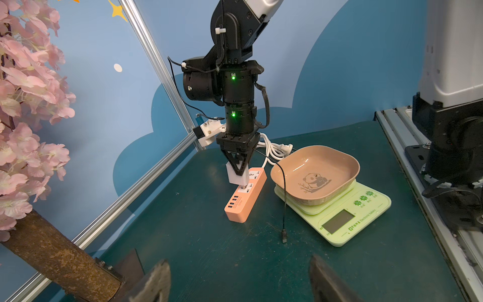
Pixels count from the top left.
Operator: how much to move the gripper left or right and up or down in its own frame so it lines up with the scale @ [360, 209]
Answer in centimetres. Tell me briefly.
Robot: It's 20.8 cm to the right and 10.6 cm down.
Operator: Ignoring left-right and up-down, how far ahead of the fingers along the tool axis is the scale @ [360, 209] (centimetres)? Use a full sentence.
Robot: Along where the gripper points, the separation between its tips and the scale @ [360, 209] is 16.1 cm.
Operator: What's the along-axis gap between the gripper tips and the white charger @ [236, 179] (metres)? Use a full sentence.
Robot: The approach-axis offset between the TCP and the white charger @ [236, 179] is 0.278 m.
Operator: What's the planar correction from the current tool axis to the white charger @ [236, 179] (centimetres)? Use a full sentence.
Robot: Move the gripper 0.4 cm to the left and 12.3 cm down.
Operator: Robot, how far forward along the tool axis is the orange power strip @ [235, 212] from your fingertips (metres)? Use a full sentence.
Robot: Counting only the direction the gripper points, the orange power strip @ [235, 212] is ahead of the jaw tips by 0.221 m.
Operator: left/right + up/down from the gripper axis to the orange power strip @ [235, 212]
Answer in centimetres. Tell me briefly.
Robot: Move 0.7 cm to the left and 16.5 cm down.
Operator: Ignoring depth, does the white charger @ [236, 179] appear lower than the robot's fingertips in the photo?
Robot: No.
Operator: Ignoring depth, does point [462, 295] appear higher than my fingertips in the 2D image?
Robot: No.
